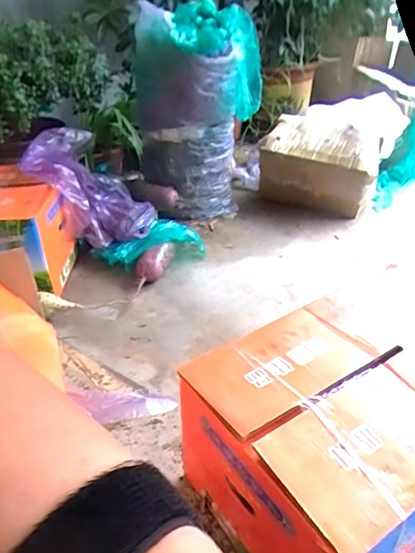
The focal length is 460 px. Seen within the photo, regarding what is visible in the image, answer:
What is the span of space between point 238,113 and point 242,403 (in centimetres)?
89.2

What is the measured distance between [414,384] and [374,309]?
0.455 feet

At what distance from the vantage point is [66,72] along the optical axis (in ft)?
4.074

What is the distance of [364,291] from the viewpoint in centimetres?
71.7

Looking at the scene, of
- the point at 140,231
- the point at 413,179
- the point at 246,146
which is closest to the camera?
the point at 140,231

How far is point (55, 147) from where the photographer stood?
3.623ft

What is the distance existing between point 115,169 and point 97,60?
1.083 feet

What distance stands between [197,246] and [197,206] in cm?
14.4

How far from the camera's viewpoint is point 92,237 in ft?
4.104

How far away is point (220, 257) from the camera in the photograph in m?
1.237

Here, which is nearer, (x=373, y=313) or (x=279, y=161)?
(x=373, y=313)

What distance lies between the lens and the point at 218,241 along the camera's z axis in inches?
51.59

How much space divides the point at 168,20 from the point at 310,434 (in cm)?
98.4

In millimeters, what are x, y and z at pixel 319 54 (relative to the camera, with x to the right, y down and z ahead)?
(438, -869, 1829)

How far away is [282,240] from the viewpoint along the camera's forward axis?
1307 millimetres

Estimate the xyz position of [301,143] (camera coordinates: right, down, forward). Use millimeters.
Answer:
(274, -388, 1353)

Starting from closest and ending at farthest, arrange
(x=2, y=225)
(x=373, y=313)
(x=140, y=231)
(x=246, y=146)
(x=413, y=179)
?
(x=373, y=313), (x=2, y=225), (x=140, y=231), (x=413, y=179), (x=246, y=146)

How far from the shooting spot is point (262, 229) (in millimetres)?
1367

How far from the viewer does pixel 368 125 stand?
1.291 metres

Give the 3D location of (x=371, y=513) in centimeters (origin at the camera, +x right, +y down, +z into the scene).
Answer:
(15.9, 23.0, 44.5)

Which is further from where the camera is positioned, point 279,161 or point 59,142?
point 279,161

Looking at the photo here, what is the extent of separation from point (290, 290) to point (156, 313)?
0.329m

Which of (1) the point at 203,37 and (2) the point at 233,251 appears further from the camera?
(2) the point at 233,251
